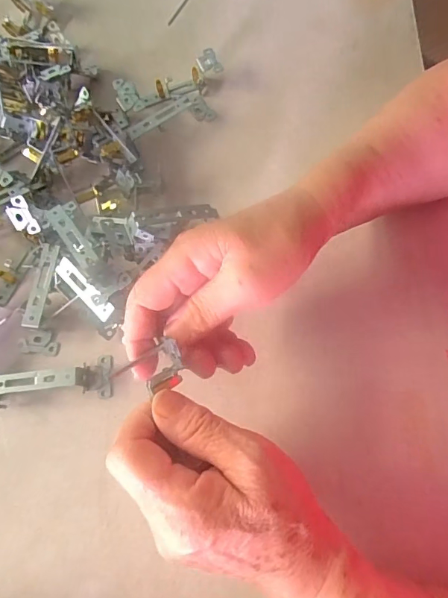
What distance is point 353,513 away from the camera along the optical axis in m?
0.30

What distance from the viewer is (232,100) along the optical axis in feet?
1.33

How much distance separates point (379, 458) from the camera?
0.31 m

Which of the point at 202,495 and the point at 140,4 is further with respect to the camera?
the point at 140,4

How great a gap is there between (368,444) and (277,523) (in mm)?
128

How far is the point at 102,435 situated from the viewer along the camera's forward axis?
0.33 metres

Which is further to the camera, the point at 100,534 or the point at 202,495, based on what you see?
the point at 100,534

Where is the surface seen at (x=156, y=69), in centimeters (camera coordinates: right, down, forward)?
(-7.2, -24.6, 42.6)

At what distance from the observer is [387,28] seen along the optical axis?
43.3 cm

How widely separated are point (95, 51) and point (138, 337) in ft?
1.17

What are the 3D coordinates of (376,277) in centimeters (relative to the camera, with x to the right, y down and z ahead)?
(13.1, -2.0, 35.2)

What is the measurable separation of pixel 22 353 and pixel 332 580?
267mm

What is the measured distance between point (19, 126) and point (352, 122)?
1.008 feet

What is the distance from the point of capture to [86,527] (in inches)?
12.22

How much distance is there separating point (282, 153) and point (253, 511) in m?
0.30

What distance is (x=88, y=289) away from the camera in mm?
315

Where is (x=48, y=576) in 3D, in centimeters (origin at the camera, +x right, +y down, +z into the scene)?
(-11.9, 18.7, 30.4)

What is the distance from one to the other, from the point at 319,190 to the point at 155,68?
0.28 m

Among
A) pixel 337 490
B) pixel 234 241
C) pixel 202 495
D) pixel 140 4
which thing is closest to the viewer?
pixel 202 495

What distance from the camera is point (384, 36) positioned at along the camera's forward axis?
0.42 metres

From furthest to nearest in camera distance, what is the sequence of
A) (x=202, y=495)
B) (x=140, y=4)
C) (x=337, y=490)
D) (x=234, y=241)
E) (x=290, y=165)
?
(x=140, y=4) > (x=290, y=165) > (x=337, y=490) > (x=234, y=241) > (x=202, y=495)

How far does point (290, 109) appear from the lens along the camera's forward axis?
398mm

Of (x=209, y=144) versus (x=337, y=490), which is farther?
(x=209, y=144)
